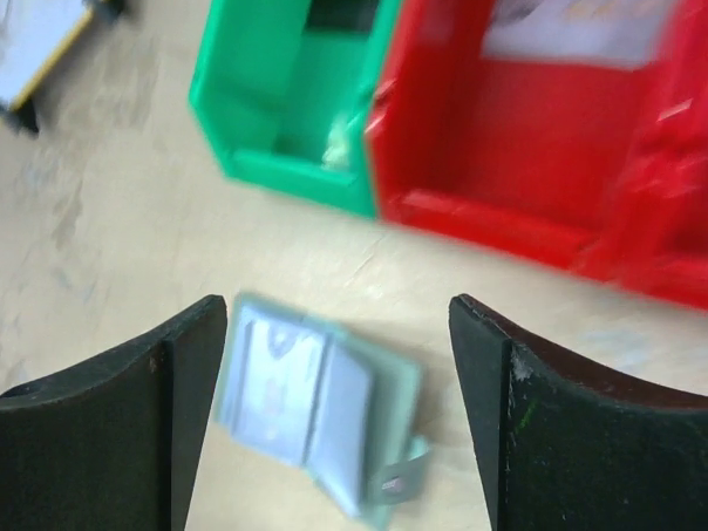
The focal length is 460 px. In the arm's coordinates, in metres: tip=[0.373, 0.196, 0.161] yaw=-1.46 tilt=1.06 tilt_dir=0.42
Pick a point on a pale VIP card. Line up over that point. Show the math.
Pale VIP card: at (589, 15)
Where the gripper would land: (452, 300)
Gap right in the image ≈ 0.080 m
Gap up in the image ≈ 0.151 m
Image right, in the arm's axes = (cos(yaw), sin(yaw)) = (cos(-1.46), sin(-1.46)) = (0.111, -0.994)
Image up, in the arm's axes = (-sin(yaw), cos(yaw)) = (0.994, 0.111)
Move = gap right × image right + gap up × image up = 0.080 × (0.111, -0.994) + 0.151 × (0.994, 0.111) = (0.159, -0.063) m
New position = tip + move = (0.373, 0.196) + (0.159, -0.063) = (0.532, 0.133) m
Length of the move = √(0.159² + (-0.063)²) = 0.171 m
Lined up before the move (within 0.02 m)? 0.171 ≥ 0.02, so no
